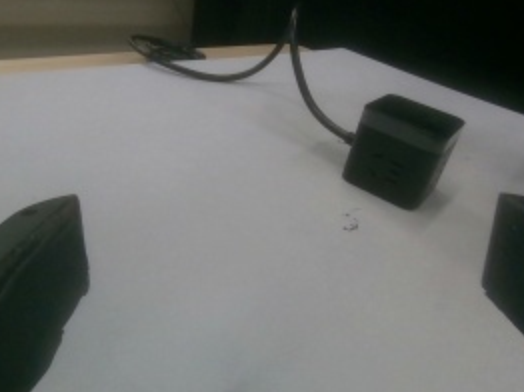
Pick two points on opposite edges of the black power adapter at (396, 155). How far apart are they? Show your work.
Real size ≈ 7.0 cm
Edge pixels: (380, 195), (418, 105)
Apparent size = √((418 − 380)² + (195 − 105)²) = 98 px
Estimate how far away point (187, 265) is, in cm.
21.4
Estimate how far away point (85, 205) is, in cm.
23.9
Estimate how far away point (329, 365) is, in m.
0.178
